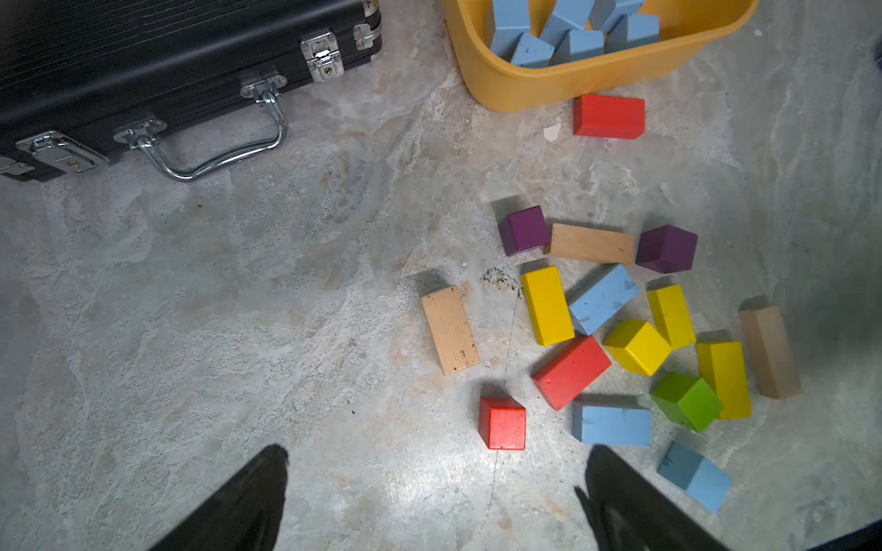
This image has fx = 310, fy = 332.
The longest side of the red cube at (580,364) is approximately 0.063 m.
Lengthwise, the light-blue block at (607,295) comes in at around 0.064 m.
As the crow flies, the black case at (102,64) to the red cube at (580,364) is 0.394 m.
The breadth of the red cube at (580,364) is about 0.034 m.
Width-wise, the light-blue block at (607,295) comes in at 0.031 m.
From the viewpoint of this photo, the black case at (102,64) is 0.200 m away.
